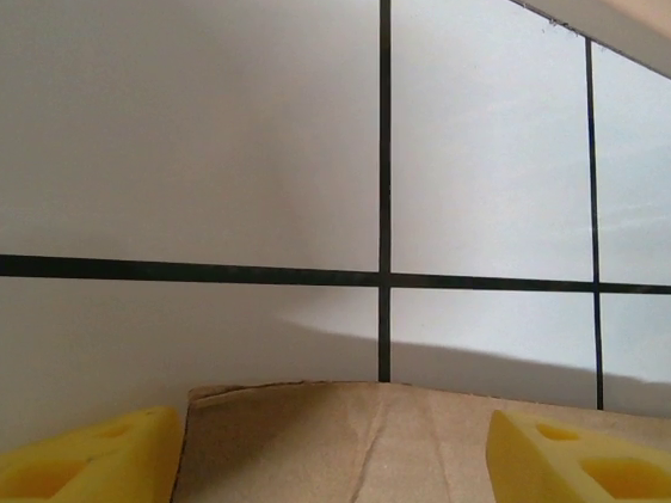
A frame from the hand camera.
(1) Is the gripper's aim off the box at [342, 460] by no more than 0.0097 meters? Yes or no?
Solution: No.
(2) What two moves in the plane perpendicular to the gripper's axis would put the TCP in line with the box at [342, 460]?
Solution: Right: 0.1 inches; down: 0.9 inches.
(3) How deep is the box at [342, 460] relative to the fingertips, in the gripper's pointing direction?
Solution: 0.5 inches.
